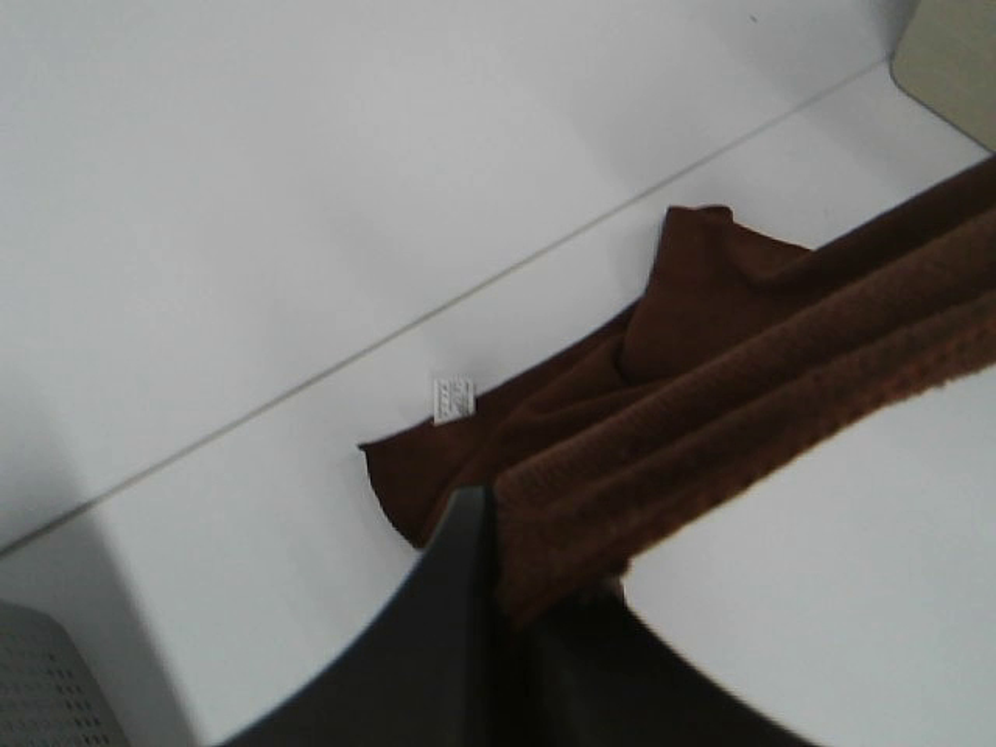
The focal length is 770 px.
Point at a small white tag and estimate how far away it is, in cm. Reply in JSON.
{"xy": [455, 389], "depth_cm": 51.8}
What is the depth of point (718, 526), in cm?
47.8
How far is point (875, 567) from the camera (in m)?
0.465
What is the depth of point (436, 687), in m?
0.067
